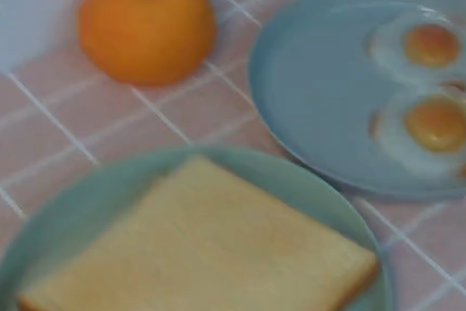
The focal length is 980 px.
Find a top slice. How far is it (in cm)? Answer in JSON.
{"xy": [199, 295], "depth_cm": 47.0}
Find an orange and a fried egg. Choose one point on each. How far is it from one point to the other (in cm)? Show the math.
Orange: pixel (146, 19), depth ≈ 58.3 cm
Fried egg: pixel (437, 131), depth ≈ 63.2 cm
Offset across the image ≈ 18.9 cm
Depth offset = 63.2 − 58.3 = 4.9 cm
Straight-line distance = √(offset across the image² + depth offset²) = √(18.9² + 4.9²) = 19.5 cm
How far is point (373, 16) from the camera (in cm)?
70.3
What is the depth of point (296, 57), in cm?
66.3
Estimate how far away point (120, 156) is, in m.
0.587
